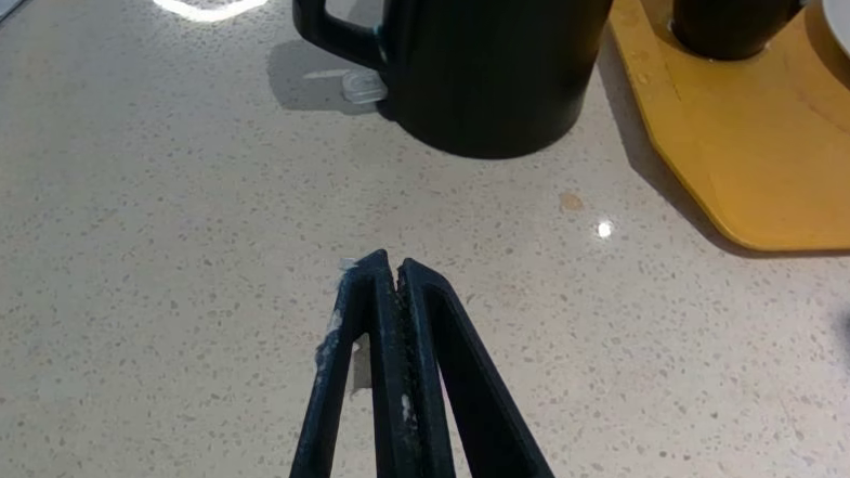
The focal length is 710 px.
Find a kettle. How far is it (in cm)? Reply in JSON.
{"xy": [480, 48], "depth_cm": 37.3}
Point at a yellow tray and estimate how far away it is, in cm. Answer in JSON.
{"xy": [821, 167], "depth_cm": 42.3}
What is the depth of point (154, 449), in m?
0.33
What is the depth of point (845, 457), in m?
0.33
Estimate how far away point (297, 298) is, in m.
0.38
